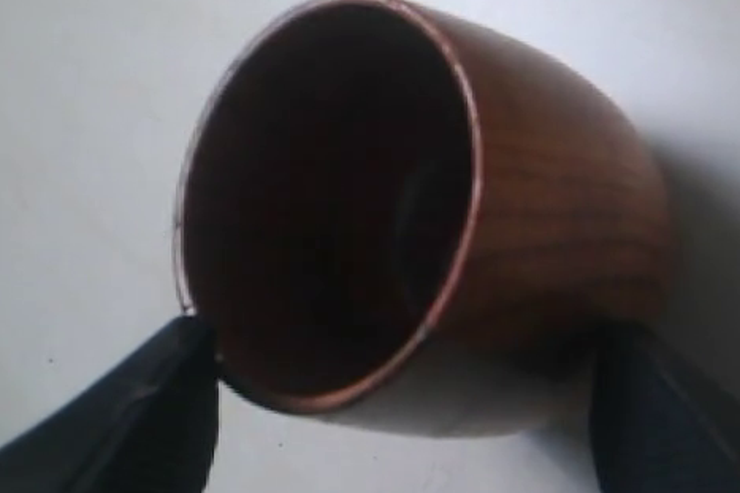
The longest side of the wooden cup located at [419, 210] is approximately 88 millimeters.
